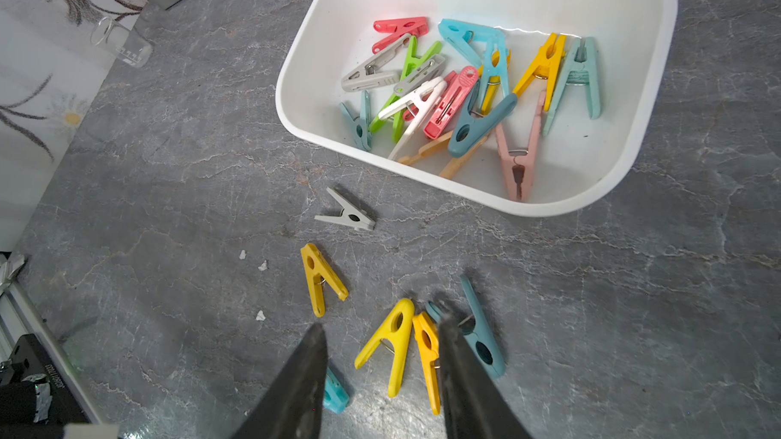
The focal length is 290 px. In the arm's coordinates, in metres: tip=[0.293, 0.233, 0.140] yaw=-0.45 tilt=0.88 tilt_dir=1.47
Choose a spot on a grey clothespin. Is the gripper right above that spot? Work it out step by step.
Grey clothespin: at (348, 217)
Spot straight below the gripper: (445, 315)
Offset right in the picture: about -0.075 m
Offset up in the picture: about 0.070 m
Picture right, in the arm's axes = (cos(yaw), sin(yaw)) = (cos(-0.45), sin(-0.45)) = (0.900, -0.435)
Picture up, in the arm's axes = (-sin(yaw), cos(yaw)) = (0.435, 0.900)
Move = offset right * picture right + offset up * picture up = -0.075 * (0.900, -0.435) + 0.070 * (0.435, 0.900) = (-0.037, 0.096) m
New position = tip + move = (0.293, 0.233) + (-0.037, 0.096) = (0.256, 0.329) m
Length of the move = sqrt((-0.037)^2 + 0.096^2) = 0.103 m
Lined up (within 0.02 m)? 0.103 >= 0.02, so no
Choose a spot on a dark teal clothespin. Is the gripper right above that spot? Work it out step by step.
Dark teal clothespin: at (481, 336)
Spot straight below the gripper: (445, 315)
Offset right in the picture: about 0.023 m
Offset up in the picture: about -0.010 m
Picture right, in the arm's axes = (cos(yaw), sin(yaw)) = (cos(-0.45), sin(-0.45)) = (0.900, -0.435)
Picture up, in the arm's axes = (-sin(yaw), cos(yaw)) = (0.435, 0.900)
Move = offset right * picture right + offset up * picture up = 0.023 * (0.900, -0.435) + (-0.010) * (0.435, 0.900) = (0.016, -0.019) m
New position = tip + move = (0.293, 0.233) + (0.016, -0.019) = (0.309, 0.214) m
Length of the move = sqrt(0.016^2 + (-0.019)^2) = 0.025 m
Lined up (within 0.02 m)? 0.025 >= 0.02, so no
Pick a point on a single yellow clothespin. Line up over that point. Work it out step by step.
Single yellow clothespin: at (321, 279)
Spot straight below the gripper: (445, 315)
Offset right in the picture: about -0.105 m
Offset up in the picture: about 0.024 m
Picture right, in the arm's axes = (cos(yaw), sin(yaw)) = (cos(-0.45), sin(-0.45)) = (0.900, -0.435)
Picture up, in the arm's axes = (-sin(yaw), cos(yaw)) = (0.435, 0.900)
Move = offset right * picture right + offset up * picture up = -0.105 * (0.900, -0.435) + 0.024 * (0.435, 0.900) = (-0.084, 0.067) m
New position = tip + move = (0.293, 0.233) + (-0.084, 0.067) = (0.209, 0.300) m
Length of the move = sqrt((-0.084)^2 + 0.067^2) = 0.107 m
Already lined up (within 0.02 m)? 0.107 >= 0.02, so no
